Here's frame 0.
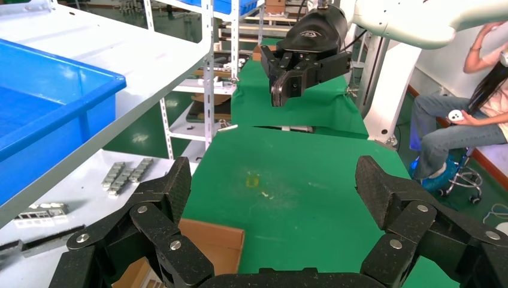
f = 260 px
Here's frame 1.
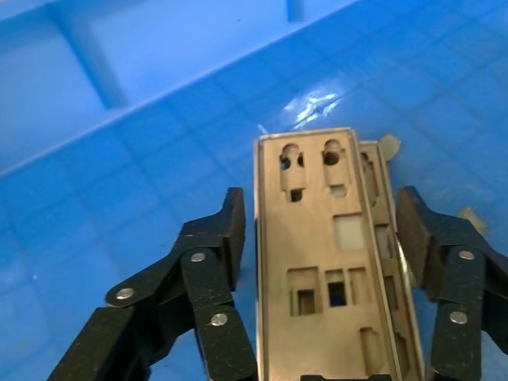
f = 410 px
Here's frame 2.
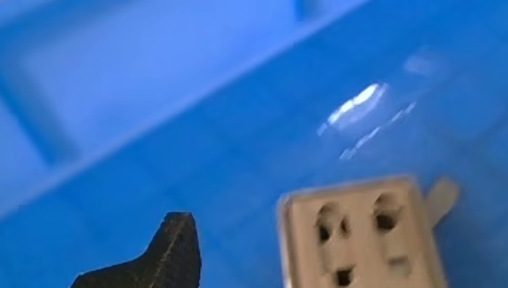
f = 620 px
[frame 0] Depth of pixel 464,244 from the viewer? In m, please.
About 0.091 m.

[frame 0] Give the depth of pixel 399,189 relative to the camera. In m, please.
About 0.117 m.

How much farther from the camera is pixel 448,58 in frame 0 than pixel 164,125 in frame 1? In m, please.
2.792 m.

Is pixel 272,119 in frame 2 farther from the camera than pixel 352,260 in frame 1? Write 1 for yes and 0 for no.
1

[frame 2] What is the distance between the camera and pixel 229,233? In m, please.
About 0.227 m.

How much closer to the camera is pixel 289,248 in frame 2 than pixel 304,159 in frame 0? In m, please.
0.605 m.

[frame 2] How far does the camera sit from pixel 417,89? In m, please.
About 0.258 m.

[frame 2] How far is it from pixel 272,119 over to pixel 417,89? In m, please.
About 0.062 m.

